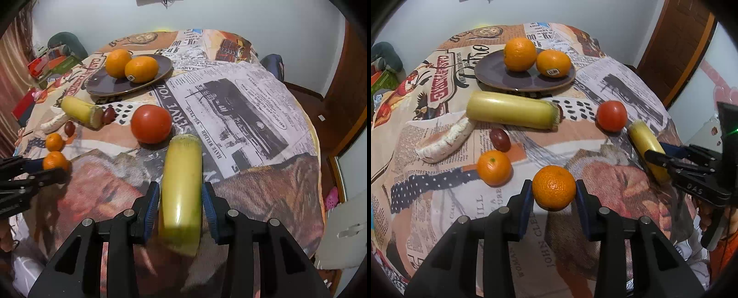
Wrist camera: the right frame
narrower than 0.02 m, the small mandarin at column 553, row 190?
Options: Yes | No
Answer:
No
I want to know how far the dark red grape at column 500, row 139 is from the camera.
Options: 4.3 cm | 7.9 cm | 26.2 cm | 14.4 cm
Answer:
14.4 cm
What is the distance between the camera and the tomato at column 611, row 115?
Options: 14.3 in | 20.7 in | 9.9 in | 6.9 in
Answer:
6.9 in
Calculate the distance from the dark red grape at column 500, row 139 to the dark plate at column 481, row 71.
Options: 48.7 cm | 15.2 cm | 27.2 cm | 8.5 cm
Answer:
15.2 cm
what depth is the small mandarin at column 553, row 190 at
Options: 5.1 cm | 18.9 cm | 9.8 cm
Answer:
9.8 cm
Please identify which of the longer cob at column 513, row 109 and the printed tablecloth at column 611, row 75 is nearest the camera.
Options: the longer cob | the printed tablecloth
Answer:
the longer cob
